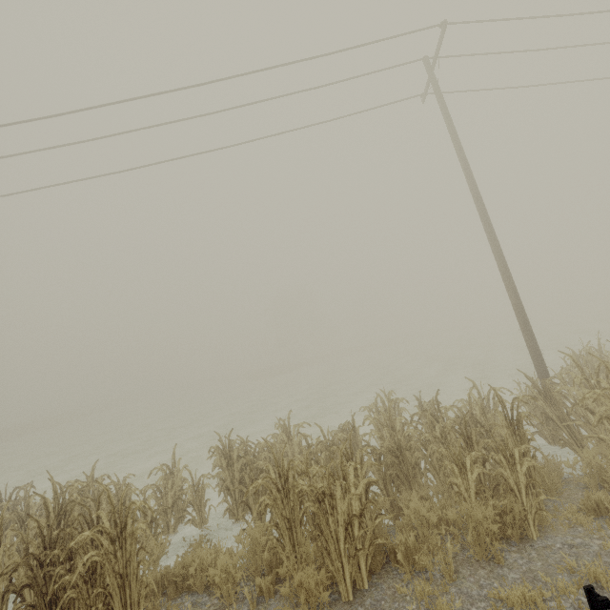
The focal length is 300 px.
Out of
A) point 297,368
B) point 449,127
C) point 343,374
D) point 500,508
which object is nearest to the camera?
point 500,508

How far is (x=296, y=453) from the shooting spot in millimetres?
7652

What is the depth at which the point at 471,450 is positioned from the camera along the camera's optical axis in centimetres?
492

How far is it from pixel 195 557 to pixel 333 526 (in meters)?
2.42

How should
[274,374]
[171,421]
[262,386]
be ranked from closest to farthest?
1. [171,421]
2. [262,386]
3. [274,374]

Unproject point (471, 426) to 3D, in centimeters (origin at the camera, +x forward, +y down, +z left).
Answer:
(613, 244, -334)

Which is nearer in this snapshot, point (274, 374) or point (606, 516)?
point (606, 516)

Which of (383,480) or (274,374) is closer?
(383,480)

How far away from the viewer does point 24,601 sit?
409 centimetres

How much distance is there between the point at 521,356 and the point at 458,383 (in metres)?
6.97

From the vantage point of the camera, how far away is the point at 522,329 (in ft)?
28.9

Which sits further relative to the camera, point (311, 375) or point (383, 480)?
point (311, 375)

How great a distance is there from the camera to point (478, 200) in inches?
380

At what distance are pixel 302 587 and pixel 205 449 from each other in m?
13.2

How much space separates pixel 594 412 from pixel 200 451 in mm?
15000

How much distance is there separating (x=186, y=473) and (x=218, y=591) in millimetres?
9128

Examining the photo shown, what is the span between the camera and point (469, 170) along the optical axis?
9.88 meters

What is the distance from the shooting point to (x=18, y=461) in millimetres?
24891

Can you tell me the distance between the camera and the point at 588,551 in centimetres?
366

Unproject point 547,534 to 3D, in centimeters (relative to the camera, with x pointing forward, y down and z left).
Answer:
(406, 305, -323)

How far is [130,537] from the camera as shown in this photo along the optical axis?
3.92 m
